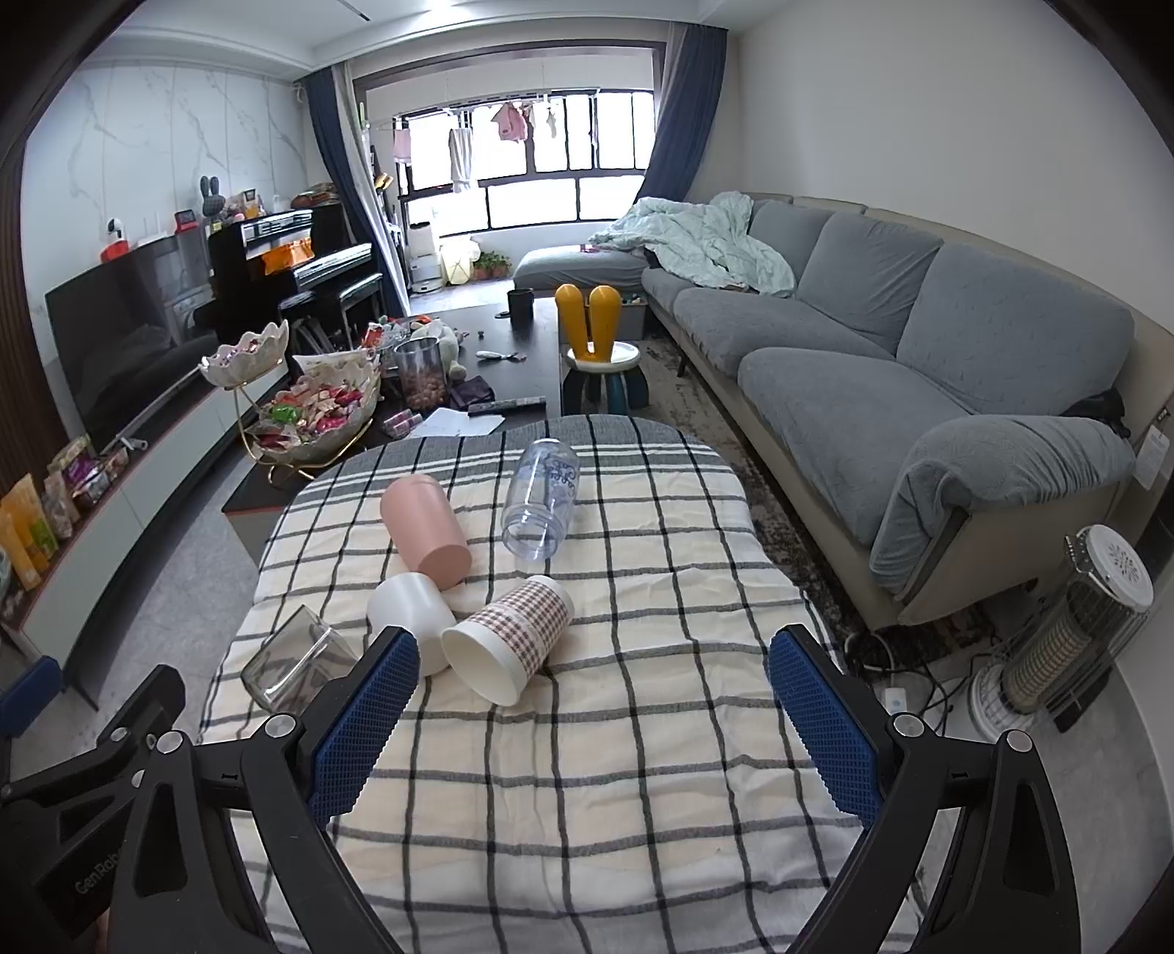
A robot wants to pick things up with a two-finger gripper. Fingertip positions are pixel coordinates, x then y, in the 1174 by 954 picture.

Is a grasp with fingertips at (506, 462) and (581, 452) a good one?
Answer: No

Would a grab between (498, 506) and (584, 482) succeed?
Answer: Yes

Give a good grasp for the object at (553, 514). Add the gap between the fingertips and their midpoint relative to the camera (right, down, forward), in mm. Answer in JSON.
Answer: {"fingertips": [[503, 492], [586, 497]], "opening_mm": 85, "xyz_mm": [-50, -11, 450]}

